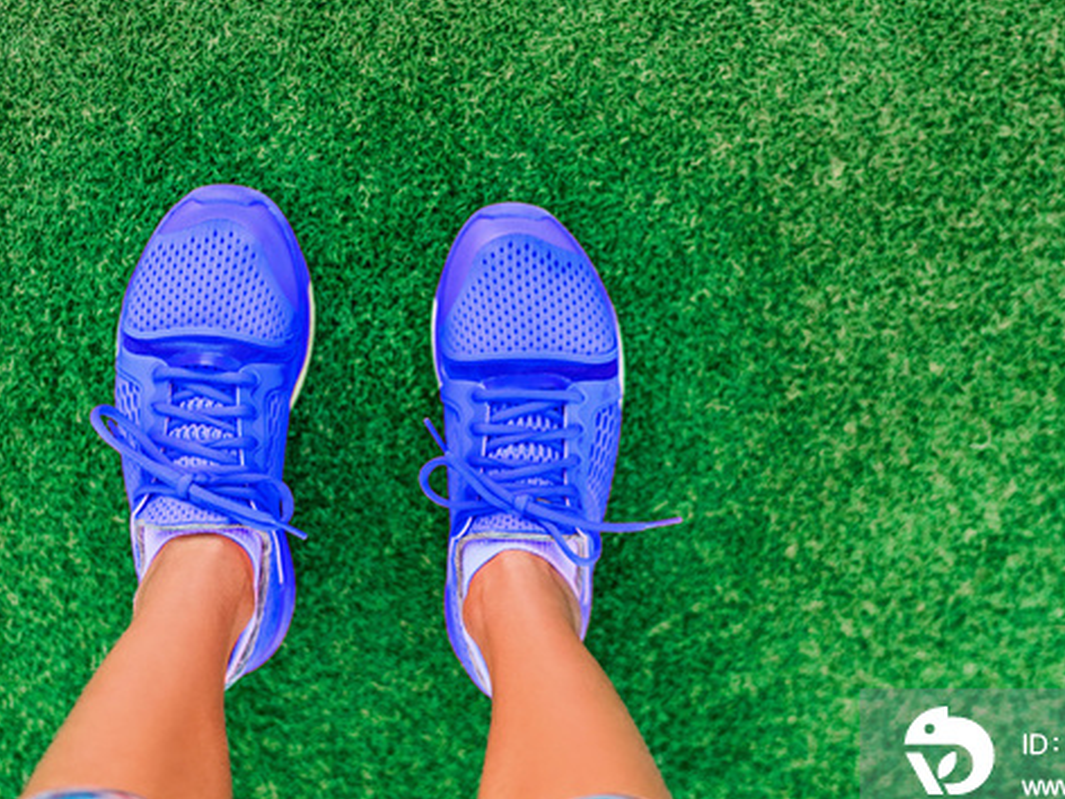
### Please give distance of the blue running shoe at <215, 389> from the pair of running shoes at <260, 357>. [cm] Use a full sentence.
The vector from the blue running shoe at <215, 389> to the pair of running shoes at <260, 357> has a length of 2.9 centimetres.

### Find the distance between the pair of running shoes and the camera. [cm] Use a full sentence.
The range from the camera to the pair of running shoes is 58.1 centimetres.

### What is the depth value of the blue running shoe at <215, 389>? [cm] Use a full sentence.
The distance between the camera and the blue running shoe at <215, 389> comes out to 58.0 centimetres.

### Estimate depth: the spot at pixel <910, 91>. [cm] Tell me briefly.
The depth of the spot at pixel <910, 91> is 57.9 centimetres.

